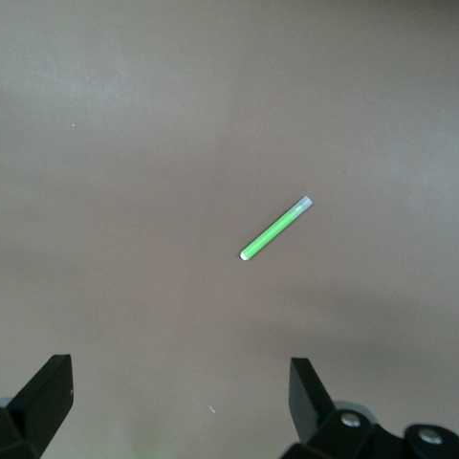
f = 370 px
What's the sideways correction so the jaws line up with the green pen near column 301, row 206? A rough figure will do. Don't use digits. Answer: Right one hundred fifty millimetres.
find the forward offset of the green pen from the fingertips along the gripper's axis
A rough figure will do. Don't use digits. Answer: Three hundred ninety-two millimetres.
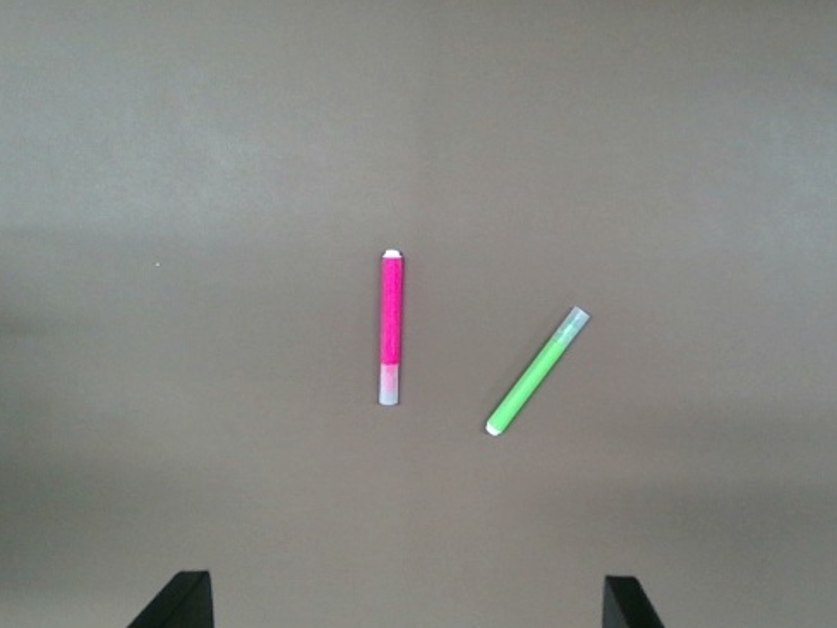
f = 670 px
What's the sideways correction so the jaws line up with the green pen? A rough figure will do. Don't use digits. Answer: Right ninety-seven millimetres.
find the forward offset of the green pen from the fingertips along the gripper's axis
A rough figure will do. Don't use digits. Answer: Four hundred twelve millimetres.
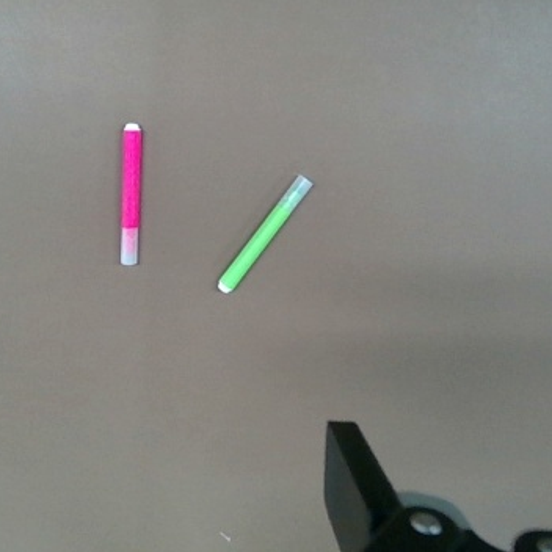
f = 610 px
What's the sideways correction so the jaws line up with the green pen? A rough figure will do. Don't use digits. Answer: Right one hundred two millimetres.
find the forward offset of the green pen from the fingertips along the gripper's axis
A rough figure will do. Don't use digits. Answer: Four hundred twelve millimetres.
